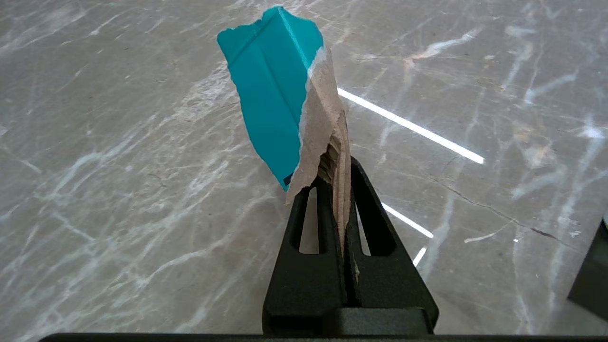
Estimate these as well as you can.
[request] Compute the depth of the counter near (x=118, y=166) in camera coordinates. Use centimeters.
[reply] Approximately 16.5cm.
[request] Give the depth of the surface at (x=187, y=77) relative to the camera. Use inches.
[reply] Around 7.6in.
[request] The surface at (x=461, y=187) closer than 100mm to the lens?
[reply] Nope
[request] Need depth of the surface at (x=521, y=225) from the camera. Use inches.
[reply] Roughly 4.7in from the viewpoint.
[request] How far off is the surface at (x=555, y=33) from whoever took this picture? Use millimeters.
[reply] Approximately 167mm.
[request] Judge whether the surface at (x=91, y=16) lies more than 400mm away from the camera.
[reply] Nope
